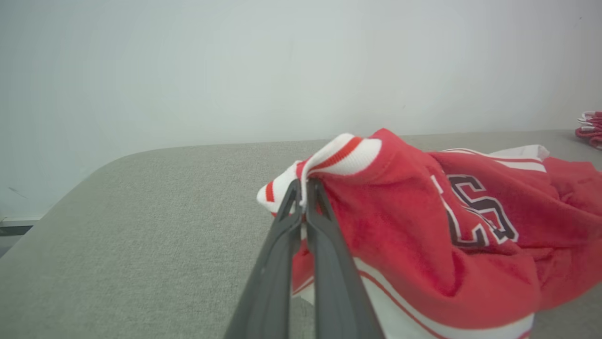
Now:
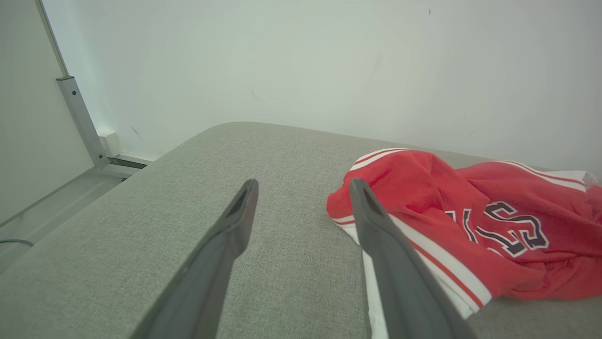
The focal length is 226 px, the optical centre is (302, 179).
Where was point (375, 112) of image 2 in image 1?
[299, 106]
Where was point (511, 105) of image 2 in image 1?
[433, 73]
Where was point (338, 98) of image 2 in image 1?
[254, 97]
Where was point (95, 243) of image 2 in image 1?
out of view
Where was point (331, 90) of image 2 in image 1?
[243, 90]
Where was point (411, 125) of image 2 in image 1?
[341, 113]
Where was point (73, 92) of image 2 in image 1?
out of view
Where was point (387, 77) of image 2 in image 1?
[302, 65]
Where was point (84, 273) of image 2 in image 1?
out of view
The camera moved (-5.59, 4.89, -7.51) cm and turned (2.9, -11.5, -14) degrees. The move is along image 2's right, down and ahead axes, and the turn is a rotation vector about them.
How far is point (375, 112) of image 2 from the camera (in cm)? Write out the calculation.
Match in image 1: (299, 106)
Lens distortion: small
Corrected for the turn = (299, 106) rotated by (-2.9, 11.5, 14) degrees = (361, 124)
Disparity in x = 361 − 375 = -14 px
Pixels from centre = 361 − 302 = 59 px
Depth = (focal length × move right − pixels from centre × move ahead) / disparity = (226 × (-5.59) − 59 × (-7.51)) / (-14) = (-1263.34 − (-443.09)) / (-14) = -820.25 / (-14) = 58.6 cm
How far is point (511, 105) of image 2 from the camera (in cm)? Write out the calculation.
Match in image 1: (433, 73)
Lens distortion: too large to triangulate
Estimated depth ≈ 52.0 cm
